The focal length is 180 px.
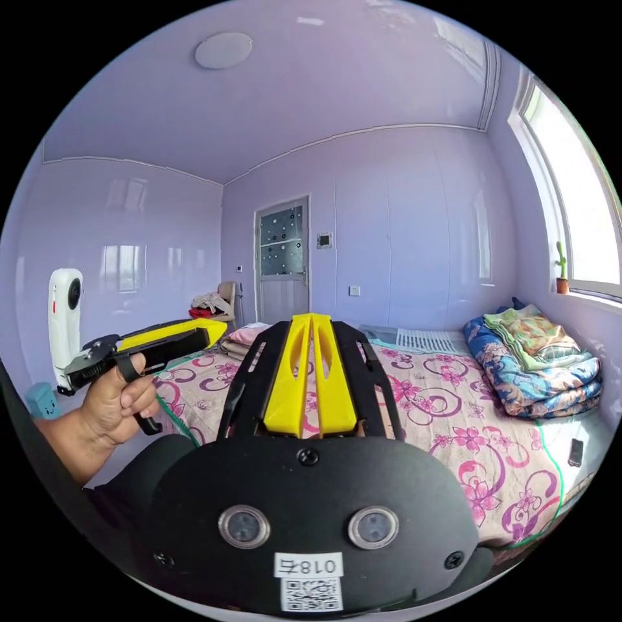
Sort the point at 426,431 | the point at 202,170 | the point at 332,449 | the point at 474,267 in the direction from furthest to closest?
the point at 202,170 > the point at 474,267 > the point at 426,431 > the point at 332,449

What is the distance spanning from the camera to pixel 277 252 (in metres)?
2.116

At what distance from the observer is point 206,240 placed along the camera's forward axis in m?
2.392

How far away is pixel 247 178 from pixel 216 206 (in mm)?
703

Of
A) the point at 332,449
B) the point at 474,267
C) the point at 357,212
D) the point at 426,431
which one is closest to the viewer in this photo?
the point at 332,449

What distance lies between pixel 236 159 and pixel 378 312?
2666mm

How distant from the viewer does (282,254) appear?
6.839ft

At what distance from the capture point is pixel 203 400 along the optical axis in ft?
1.721

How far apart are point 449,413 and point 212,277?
121.93 inches

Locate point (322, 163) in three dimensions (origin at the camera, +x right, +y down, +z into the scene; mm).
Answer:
(105, -1683, 1593)

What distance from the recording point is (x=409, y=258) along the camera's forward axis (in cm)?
140.8

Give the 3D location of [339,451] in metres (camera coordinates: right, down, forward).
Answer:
(0.008, 0.040, 0.045)

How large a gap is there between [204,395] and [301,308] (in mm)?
1598

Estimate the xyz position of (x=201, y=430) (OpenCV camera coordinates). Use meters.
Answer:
(-0.325, 0.328, 0.410)

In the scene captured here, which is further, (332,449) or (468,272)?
(468,272)

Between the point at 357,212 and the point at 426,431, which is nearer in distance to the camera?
the point at 426,431

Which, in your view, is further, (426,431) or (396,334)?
(396,334)

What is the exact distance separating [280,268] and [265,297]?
446 mm

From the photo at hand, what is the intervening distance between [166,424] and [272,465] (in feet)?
2.533

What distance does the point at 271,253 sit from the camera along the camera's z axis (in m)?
2.163

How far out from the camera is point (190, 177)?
1890mm

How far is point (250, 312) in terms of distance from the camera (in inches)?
97.23

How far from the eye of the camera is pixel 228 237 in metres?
2.498
